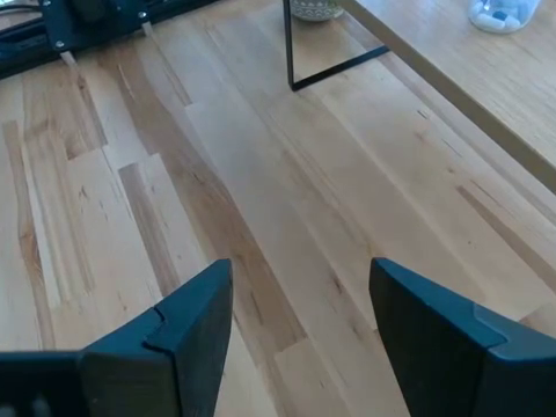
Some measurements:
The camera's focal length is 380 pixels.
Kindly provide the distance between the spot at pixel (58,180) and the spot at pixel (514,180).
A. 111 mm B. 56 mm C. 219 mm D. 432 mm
D. 432 mm
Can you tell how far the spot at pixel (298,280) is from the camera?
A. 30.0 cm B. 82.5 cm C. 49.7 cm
A. 30.0 cm
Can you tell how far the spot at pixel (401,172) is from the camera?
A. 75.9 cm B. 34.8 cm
B. 34.8 cm
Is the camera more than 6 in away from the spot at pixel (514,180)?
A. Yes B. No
A. Yes
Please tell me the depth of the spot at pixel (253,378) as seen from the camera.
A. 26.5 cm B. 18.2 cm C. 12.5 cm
A. 26.5 cm
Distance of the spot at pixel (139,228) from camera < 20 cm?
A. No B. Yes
A. No
